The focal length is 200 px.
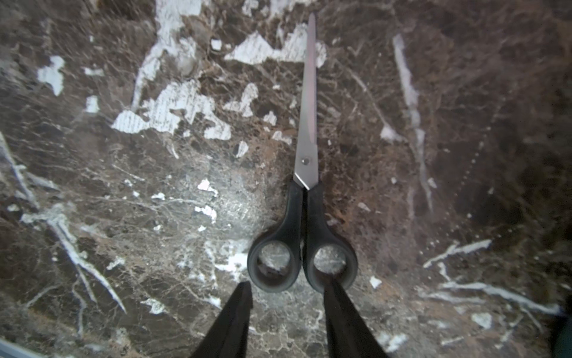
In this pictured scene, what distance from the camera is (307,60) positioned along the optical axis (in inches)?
3.91

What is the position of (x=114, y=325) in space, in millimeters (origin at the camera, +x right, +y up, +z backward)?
(-124, -100, -147)

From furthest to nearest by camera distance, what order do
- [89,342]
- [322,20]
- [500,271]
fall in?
1. [89,342]
2. [500,271]
3. [322,20]

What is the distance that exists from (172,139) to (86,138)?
0.168 ft

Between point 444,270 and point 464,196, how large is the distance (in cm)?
4.3

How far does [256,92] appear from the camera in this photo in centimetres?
10.4

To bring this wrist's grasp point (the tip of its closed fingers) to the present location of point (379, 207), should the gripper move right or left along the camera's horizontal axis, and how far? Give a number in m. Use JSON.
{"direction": "right", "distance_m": 0.054}

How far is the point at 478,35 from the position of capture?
0.092m

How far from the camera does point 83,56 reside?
0.105m

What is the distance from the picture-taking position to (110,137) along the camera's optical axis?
11.4 centimetres

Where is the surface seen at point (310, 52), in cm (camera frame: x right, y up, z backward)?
(1.3, 5.8, -9.8)

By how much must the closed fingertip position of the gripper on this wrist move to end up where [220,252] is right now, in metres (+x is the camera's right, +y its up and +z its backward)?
(-0.040, 0.007, -0.032)

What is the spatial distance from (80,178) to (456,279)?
9.24 inches

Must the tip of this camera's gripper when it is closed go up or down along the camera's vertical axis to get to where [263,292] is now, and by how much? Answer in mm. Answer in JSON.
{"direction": "down", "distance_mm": 19}

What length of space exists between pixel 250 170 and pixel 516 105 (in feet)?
0.449

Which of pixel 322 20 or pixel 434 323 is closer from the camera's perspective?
pixel 322 20

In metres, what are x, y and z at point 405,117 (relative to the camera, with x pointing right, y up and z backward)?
(0.063, 0.029, -0.102)

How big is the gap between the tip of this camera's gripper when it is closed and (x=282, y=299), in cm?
4.4

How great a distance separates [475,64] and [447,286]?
11.5cm

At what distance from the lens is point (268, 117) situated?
107mm

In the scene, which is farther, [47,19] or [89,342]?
[89,342]

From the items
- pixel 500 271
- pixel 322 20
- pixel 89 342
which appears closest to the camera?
pixel 322 20

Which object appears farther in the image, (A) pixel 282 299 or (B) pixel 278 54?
(A) pixel 282 299

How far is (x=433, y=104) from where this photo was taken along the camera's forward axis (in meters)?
0.100

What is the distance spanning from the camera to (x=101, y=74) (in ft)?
0.350

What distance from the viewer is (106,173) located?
0.120 metres
